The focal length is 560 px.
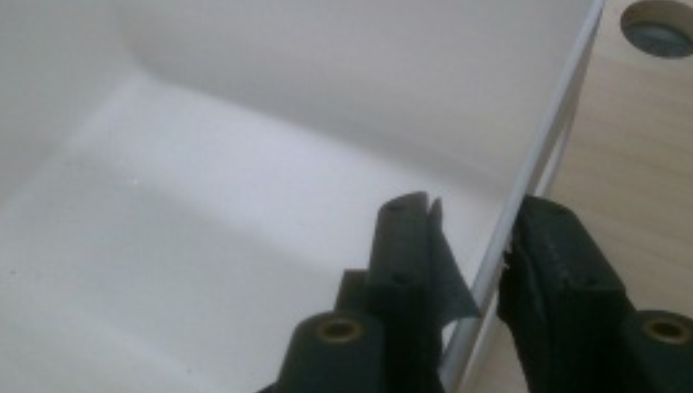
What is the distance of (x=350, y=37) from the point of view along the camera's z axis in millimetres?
251

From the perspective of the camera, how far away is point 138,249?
10.62 inches

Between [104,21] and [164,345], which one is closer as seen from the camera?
[164,345]

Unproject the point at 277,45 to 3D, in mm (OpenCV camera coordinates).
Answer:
(-31, -71, 273)

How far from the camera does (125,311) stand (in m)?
0.254

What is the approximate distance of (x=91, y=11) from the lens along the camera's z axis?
29.3cm

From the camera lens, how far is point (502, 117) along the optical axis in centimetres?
23.3

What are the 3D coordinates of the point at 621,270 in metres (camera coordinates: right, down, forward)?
(0.122, 0.033, 0.235)

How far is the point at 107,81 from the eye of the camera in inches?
12.13

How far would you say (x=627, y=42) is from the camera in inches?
11.86

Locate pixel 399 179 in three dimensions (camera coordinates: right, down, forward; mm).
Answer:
(26, -8, 266)

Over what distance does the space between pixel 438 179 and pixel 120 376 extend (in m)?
0.157

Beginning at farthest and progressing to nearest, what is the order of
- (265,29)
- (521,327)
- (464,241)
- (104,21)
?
1. (104,21)
2. (265,29)
3. (464,241)
4. (521,327)

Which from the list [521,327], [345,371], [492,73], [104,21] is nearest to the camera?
[345,371]

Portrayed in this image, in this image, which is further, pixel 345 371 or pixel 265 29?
pixel 265 29

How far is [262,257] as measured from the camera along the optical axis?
0.257 metres

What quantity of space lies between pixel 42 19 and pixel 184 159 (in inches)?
3.45

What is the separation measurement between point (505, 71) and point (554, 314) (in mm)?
168

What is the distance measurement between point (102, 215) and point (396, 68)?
0.509 ft

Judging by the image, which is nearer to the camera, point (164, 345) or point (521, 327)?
point (521, 327)

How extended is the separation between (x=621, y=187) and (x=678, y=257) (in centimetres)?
4.2

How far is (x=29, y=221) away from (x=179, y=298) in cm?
8.9

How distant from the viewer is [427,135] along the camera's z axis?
0.261 metres
